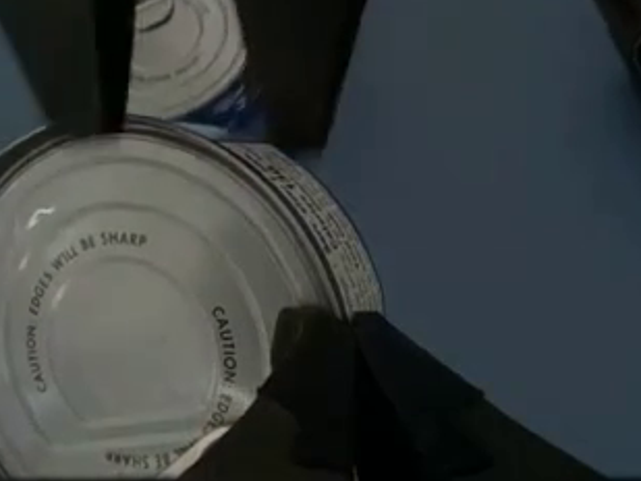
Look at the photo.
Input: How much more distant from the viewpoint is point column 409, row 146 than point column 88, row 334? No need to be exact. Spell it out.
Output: Fourteen centimetres.
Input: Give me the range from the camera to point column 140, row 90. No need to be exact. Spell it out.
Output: Twenty-five centimetres.
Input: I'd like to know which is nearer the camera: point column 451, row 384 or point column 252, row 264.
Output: Point column 451, row 384.
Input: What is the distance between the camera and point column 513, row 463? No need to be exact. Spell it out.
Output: Six centimetres.
